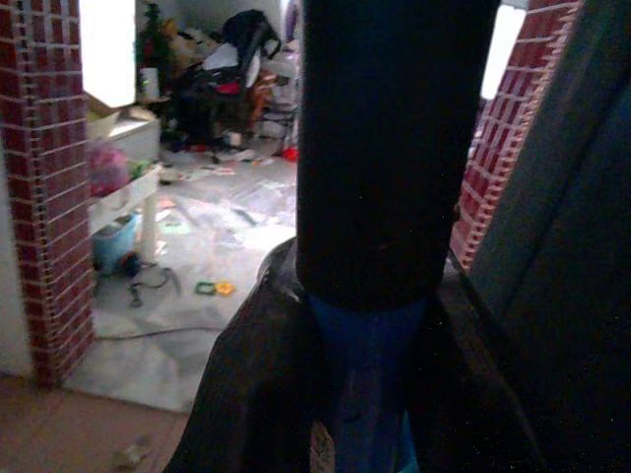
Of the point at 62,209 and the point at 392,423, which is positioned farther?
the point at 62,209

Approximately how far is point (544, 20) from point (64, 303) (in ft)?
3.728

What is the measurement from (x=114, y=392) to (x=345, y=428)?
112.1 centimetres

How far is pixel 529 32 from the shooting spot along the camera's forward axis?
71.6cm

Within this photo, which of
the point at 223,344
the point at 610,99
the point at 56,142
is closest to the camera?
the point at 223,344

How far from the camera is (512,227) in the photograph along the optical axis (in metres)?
0.758

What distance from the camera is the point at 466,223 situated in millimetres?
850

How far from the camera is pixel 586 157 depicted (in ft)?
2.191

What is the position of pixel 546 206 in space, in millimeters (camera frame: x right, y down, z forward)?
(414, -48, 722)

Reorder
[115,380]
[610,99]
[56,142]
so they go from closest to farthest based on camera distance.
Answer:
[610,99] → [56,142] → [115,380]

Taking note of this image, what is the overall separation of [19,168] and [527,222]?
3.106 ft

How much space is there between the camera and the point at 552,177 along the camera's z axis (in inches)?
27.71

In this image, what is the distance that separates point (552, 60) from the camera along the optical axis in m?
0.656

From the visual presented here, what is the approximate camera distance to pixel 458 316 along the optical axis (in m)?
0.063

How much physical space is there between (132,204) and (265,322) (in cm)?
130.9

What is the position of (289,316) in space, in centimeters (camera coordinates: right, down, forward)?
(-0.4, 1.3, 6.4)

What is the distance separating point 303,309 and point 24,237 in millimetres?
953

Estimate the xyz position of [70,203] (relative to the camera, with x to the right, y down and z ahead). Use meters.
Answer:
(-0.538, -0.065, 0.882)

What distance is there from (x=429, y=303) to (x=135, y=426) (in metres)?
1.074

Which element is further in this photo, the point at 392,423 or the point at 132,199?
the point at 132,199

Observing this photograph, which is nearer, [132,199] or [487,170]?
[487,170]

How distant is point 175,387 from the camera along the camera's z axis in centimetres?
105.9

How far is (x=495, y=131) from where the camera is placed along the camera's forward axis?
30.83 inches
